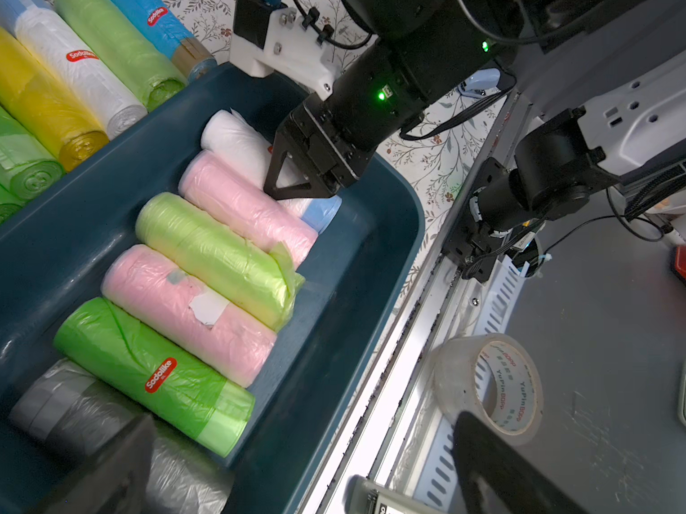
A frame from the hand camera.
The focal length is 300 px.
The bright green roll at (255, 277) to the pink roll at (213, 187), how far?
About 8.8 cm.
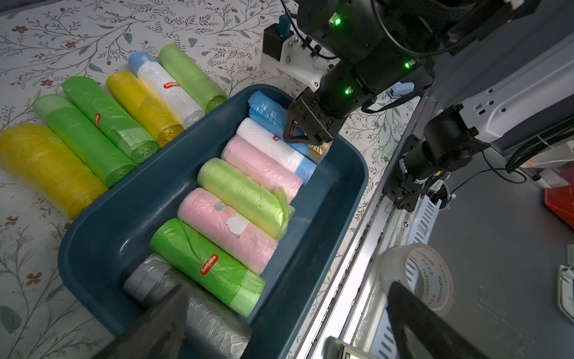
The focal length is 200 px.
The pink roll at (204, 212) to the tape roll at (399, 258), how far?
About 29.7 cm.
